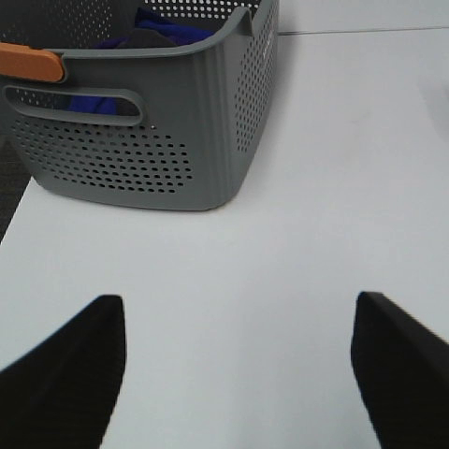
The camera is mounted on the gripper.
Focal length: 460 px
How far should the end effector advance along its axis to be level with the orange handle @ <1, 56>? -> Approx. 260 mm.
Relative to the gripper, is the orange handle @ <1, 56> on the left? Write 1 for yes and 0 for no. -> 1
